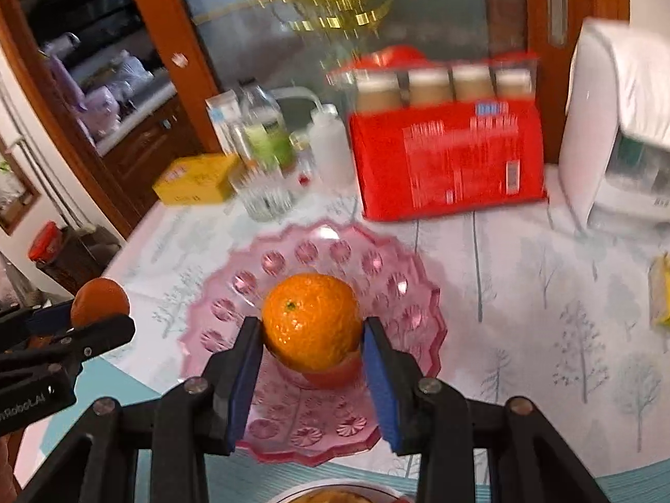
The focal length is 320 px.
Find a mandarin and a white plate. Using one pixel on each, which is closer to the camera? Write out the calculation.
Mandarin: at (311, 319), depth ≈ 10.6 cm
White plate: at (380, 494), depth ≈ 22.5 cm
Depths: 10.6 < 22.5
Answer: mandarin
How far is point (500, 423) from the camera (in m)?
0.062
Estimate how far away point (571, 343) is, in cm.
25.8
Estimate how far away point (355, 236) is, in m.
0.369
